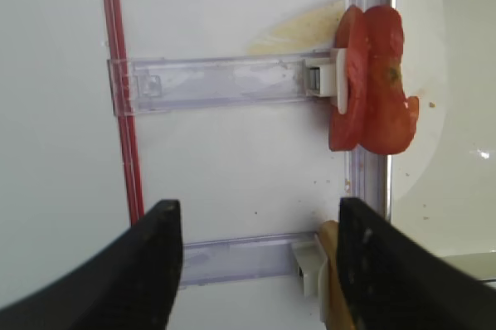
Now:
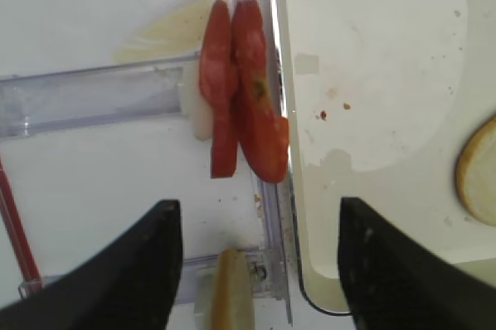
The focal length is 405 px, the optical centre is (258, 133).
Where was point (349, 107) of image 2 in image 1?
[434, 105]
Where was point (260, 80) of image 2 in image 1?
[395, 66]
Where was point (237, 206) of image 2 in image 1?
[330, 188]
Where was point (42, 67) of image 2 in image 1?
[187, 53]
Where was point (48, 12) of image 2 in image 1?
[200, 8]
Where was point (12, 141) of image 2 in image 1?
[149, 116]
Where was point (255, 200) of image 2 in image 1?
[346, 183]
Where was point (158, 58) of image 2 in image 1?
[282, 53]
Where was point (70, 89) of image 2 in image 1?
[207, 74]
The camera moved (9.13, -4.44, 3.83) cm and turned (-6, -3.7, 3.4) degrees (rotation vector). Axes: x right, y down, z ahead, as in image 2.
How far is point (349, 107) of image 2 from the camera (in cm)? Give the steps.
In image 1: (434, 105)
Lens distortion: small
Corrected for the turn = (434, 105) rotated by (6, 3.7, -3.4) degrees = (466, 49)
Parallax in x = 466 - 349 = 117 px
Pixels from centre = 466 - 258 = 208 px
Depth = (focal length * move right - pixels from centre * move ahead) / parallax = (405 * 9.13 - 208 * 3.83) / 117 = (3697.65 - 796.64) / 117 = 2901.01 / 117 = 24.8 cm
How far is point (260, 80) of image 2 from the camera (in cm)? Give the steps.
In image 1: (395, 66)
Lens distortion: small
Corrected for the turn = (395, 66) rotated by (6, 3.7, -3.4) degrees = (423, 10)
Parallax in x = 423 - 260 = 163 px
Pixels from centre = 423 - 258 = 165 px
Depth = (focal length * move right - pixels from centre * move ahead) / parallax = (405 * 9.13 - 165 * 3.83) / 163 = (3697.65 - 631.95) / 163 = 3065.7 / 163 = 18.8 cm
